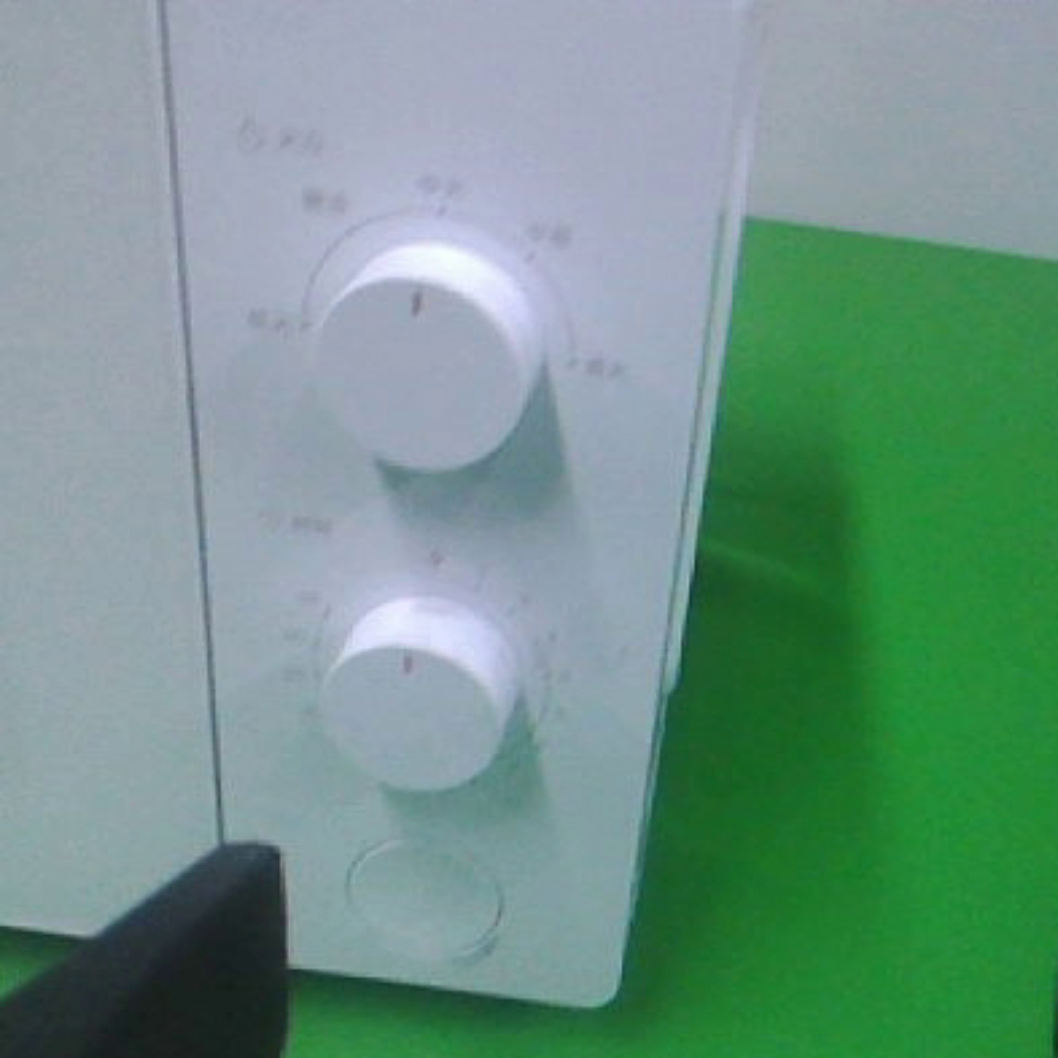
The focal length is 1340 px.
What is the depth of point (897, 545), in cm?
58.7
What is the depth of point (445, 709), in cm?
26.1
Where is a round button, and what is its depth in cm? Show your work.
Pixel: (426, 903)
Edge pixels: (349, 877), (497, 926)
Size in the image = √((497 − 349)² + (926 − 877)²) = 156 px
Real size ≈ 3.5 cm
Distance = focal length × real size / size in the image = 1340 × 3.5 / 156 = 30.1 cm
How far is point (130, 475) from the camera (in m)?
0.26
